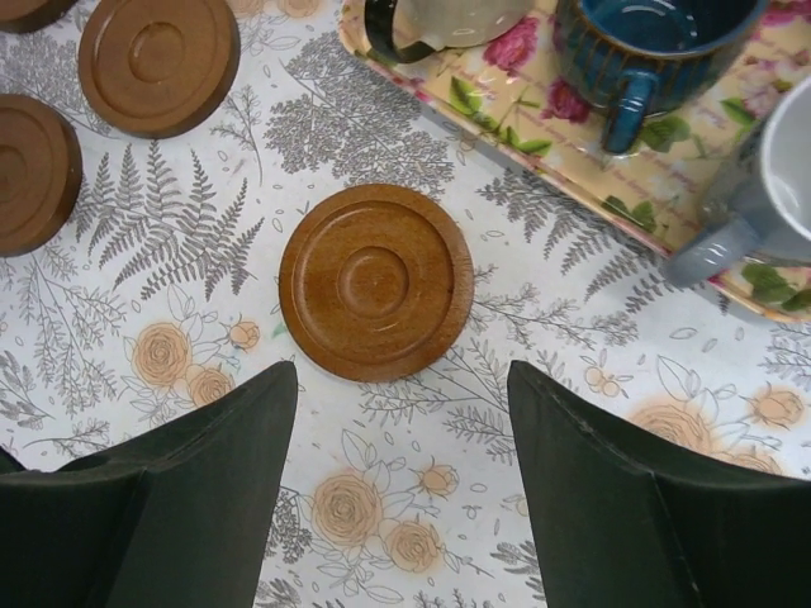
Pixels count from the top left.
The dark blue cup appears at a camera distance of 20.4 centimetres.
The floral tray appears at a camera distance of 27.5 centimetres.
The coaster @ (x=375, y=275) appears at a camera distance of 27.8 centimetres.
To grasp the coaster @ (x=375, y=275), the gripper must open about 10.7 centimetres.
